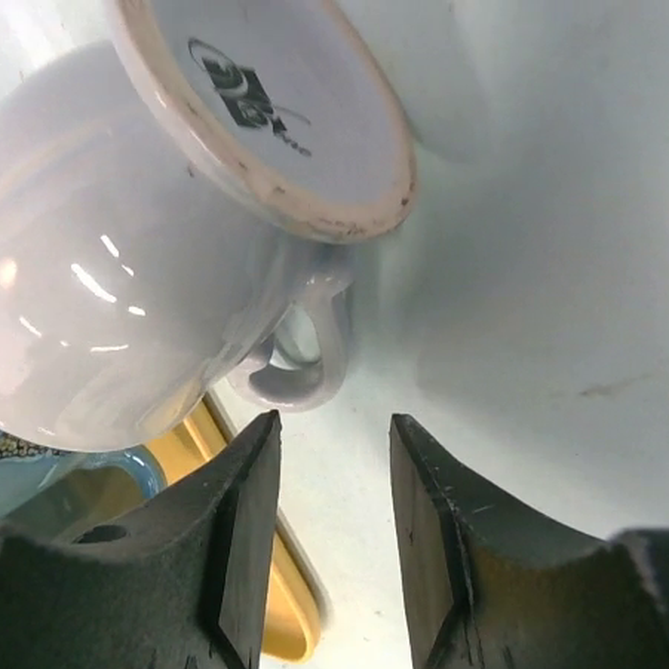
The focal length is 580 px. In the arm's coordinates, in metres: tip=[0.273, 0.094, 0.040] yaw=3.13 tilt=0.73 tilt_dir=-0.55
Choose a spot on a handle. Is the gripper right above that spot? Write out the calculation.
Handle: pixel (300, 389)
Going straight down, the gripper lands at: (390, 381)
Offset right in the picture ≈ -0.023 m
Offset up in the picture ≈ -0.004 m
Picture right, in the arm's axes = (cos(yaw), sin(yaw)) = (cos(3.13), sin(3.13)) = (-1.000, 0.012)
Picture up, in the arm's axes = (-sin(yaw), cos(yaw)) = (-0.012, -1.000)
Move = offset right × picture right + offset up × picture up = -0.023 × (-1.000, 0.012) + (-0.004) × (-0.012, -1.000) = (0.023, 0.004) m
Target = tip + move = (0.273, 0.094) + (0.023, 0.004) = (0.296, 0.098) m
Distance to move = √(0.023² + 0.004²) = 0.023 m
Lined up (within 0.02 m)? 0.023 ≥ 0.02, so no
